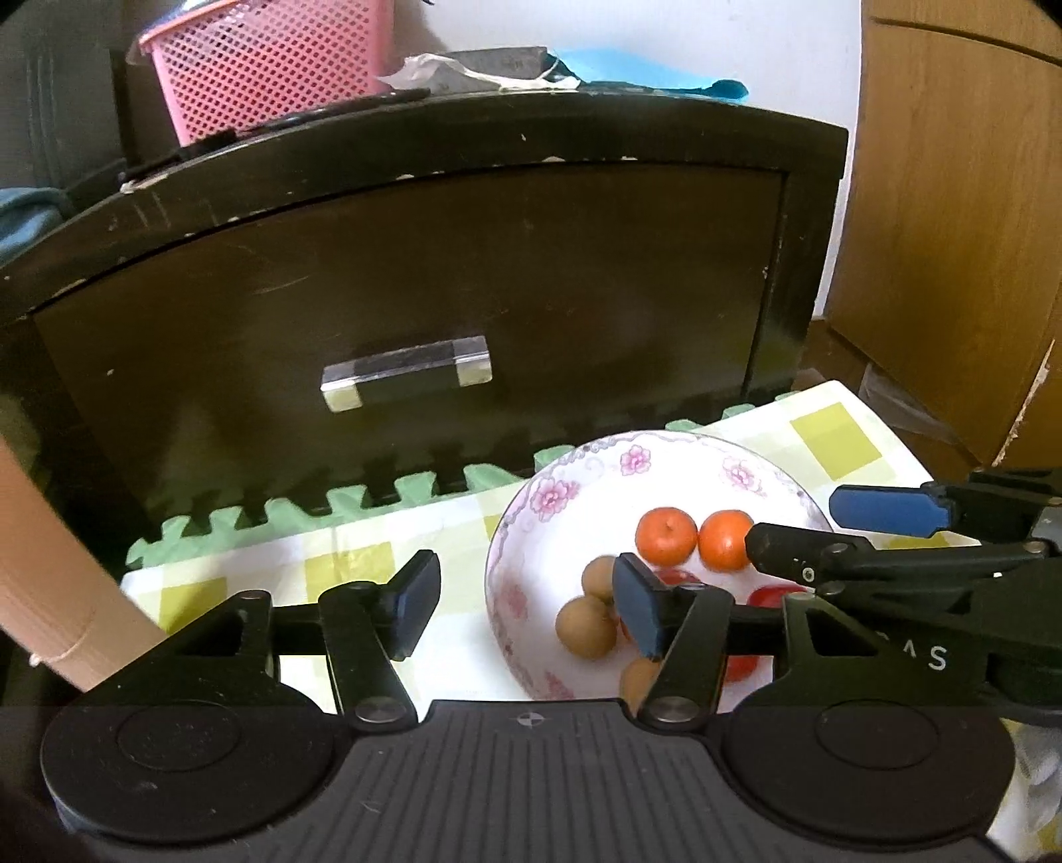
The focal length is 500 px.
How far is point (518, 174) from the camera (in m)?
0.209
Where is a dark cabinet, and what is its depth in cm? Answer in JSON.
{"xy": [465, 266], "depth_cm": 23.5}
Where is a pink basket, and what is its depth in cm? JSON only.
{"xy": [266, 67], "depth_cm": 29.0}
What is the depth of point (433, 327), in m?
0.254
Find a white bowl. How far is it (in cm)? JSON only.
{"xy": [565, 478], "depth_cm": 27.5}
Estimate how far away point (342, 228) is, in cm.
20.6
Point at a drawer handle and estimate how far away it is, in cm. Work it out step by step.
Location: (407, 376)
Edges: (320, 391), (490, 356)
Apparent span = √((490 - 320)² + (391 - 356)²) = 174 px
Real span ≈ 9.1 cm
Depth = focal length × real span / apparent span = 500 × 9.1 / 174 = 26.1 cm
